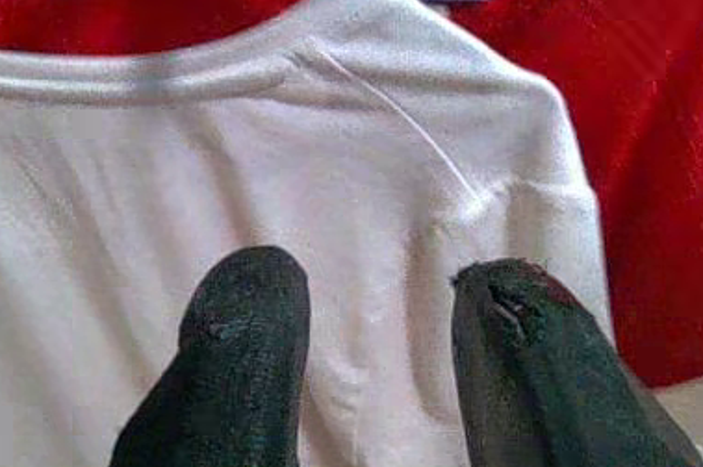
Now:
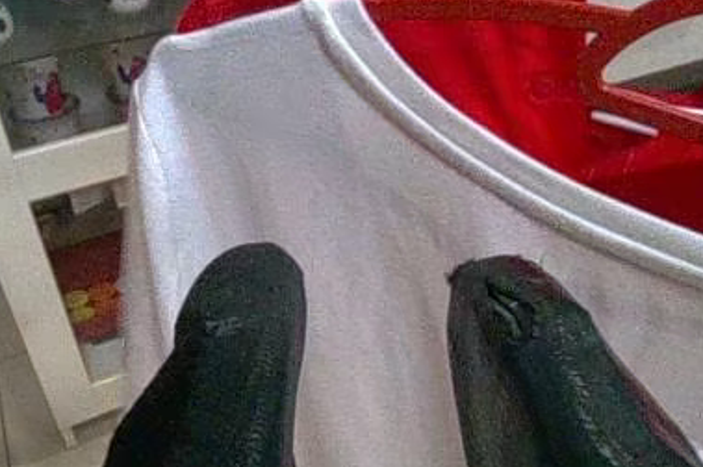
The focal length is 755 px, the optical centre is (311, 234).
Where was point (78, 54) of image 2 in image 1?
out of view
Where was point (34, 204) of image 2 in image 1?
out of view
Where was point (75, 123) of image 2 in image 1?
out of view
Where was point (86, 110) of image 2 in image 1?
out of view
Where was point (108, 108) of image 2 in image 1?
out of view
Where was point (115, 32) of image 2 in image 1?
out of view
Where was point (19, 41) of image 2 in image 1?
out of view
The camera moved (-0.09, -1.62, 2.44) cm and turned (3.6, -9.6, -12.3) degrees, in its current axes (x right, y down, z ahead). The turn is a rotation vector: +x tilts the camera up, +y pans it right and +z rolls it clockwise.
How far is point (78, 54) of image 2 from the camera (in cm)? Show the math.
Match in image 1: out of view, so can't triangulate
Depth ≈ 85.6 cm
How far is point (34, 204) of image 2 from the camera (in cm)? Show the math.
Match in image 1: out of view, so can't triangulate
Depth ≈ 88.9 cm
